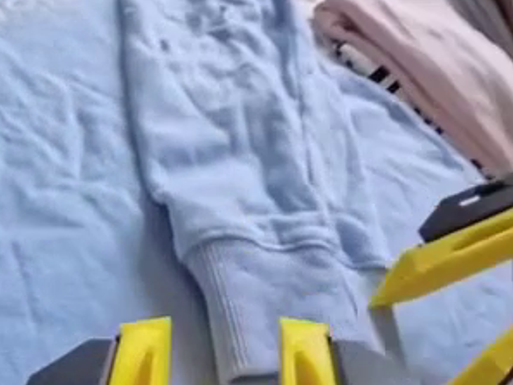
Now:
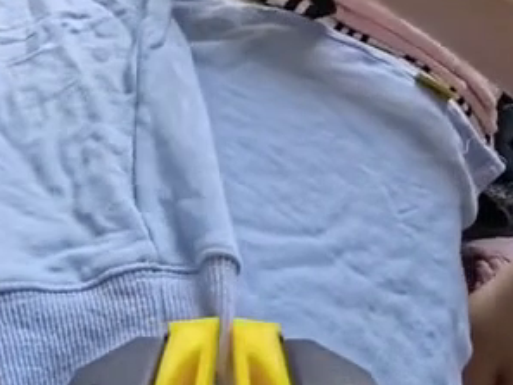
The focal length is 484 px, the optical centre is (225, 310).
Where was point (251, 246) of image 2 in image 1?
hidden
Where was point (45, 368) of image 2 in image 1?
out of view
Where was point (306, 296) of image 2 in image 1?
out of view
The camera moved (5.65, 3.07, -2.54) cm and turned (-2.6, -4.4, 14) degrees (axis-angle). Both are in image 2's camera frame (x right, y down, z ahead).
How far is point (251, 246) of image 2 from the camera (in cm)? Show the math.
Same point in image 1: hidden, so can't triangulate
Depth by eye ≈ 24.0 cm
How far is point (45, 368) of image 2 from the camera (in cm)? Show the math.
Same point in image 1: out of view, so can't triangulate
Depth by eye ≈ 18.1 cm
